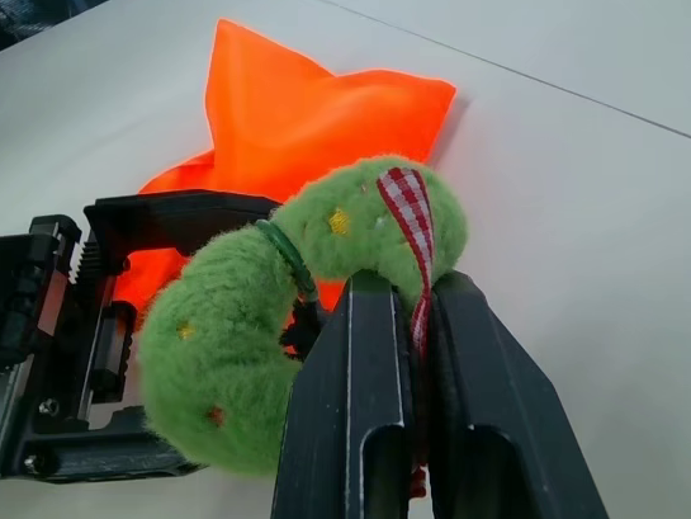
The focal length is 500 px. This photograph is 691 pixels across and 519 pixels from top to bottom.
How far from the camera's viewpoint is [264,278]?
98mm

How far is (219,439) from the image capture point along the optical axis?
91mm

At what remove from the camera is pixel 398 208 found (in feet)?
0.304

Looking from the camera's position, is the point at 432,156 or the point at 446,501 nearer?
the point at 446,501

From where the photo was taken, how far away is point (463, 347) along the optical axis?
6.8cm

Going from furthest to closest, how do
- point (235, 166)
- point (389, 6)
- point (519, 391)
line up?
point (389, 6) > point (235, 166) > point (519, 391)

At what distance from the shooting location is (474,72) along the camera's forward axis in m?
0.322

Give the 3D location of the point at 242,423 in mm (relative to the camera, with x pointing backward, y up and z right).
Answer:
(-90, -29, -18)

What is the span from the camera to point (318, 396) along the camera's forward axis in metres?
0.067

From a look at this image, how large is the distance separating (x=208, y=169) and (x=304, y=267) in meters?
0.207

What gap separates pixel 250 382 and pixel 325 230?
0.102 feet

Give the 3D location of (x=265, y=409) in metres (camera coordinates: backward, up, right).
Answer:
(-0.090, -0.027, -0.014)

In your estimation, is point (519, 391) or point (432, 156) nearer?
point (519, 391)

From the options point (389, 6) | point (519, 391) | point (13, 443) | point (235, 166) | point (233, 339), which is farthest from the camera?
point (389, 6)

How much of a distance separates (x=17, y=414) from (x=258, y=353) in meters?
0.081

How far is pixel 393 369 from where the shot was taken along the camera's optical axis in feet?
0.214

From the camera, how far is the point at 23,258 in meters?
0.147

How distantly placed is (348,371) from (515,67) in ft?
0.997

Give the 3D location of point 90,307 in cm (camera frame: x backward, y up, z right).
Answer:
(-16.8, -1.6, -8.5)

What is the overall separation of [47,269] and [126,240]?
3.8 cm

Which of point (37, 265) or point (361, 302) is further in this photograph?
point (37, 265)

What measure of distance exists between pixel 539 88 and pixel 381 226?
0.824ft

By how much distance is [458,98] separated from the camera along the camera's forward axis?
0.308 meters
